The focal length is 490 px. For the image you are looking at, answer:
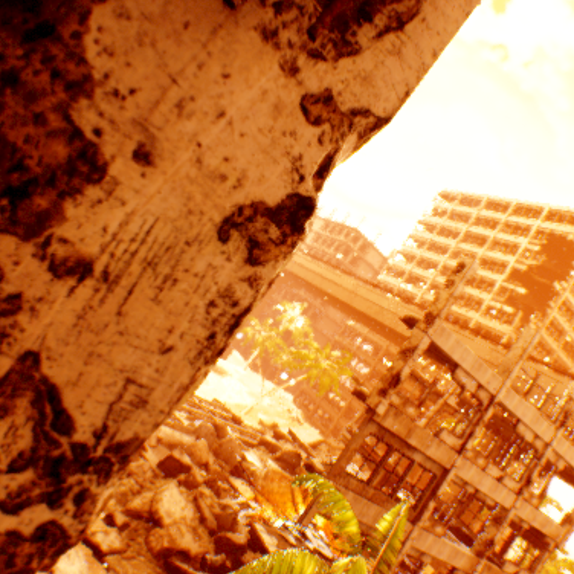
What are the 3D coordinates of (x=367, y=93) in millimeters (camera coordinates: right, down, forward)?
(140, -339, 817)

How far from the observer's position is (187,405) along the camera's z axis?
39704 millimetres

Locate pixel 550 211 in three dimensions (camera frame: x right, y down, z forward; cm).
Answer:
(3459, -1015, 6252)

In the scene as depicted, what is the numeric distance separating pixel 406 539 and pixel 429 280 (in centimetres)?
5564

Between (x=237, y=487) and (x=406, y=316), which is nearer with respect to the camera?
(x=406, y=316)

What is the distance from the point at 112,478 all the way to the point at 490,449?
21.7 m

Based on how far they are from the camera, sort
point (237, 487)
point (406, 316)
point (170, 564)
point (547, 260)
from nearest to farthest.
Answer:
point (406, 316) < point (170, 564) < point (237, 487) < point (547, 260)

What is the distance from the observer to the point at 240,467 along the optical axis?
31.7m

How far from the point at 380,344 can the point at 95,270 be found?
72.2m

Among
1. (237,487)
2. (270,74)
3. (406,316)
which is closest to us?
(270,74)

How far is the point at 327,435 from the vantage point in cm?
6952

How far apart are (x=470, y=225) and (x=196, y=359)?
7591 cm

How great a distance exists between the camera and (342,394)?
71.4m

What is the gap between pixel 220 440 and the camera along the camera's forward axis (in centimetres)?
3459

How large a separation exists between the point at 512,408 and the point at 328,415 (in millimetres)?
53353

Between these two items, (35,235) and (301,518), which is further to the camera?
(301,518)

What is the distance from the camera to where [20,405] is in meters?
0.72

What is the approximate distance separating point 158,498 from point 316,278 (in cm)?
4517

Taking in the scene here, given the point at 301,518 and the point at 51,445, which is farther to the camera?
the point at 301,518

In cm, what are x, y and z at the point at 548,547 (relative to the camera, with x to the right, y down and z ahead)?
(1232, 1204, 2411)

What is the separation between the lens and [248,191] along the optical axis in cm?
77

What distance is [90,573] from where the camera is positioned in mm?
16859

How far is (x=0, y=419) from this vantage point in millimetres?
708
